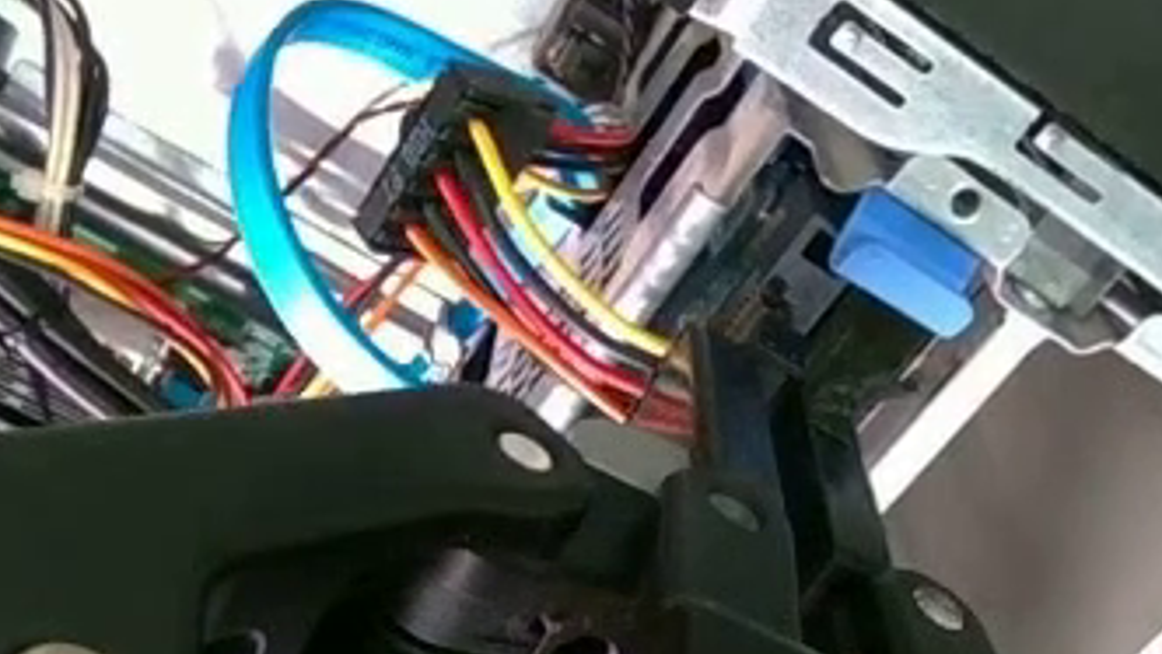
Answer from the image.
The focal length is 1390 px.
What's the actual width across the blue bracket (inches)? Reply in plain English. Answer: Probably around 0.4 in.
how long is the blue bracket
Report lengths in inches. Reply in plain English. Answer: I'd guess 0.7 in.
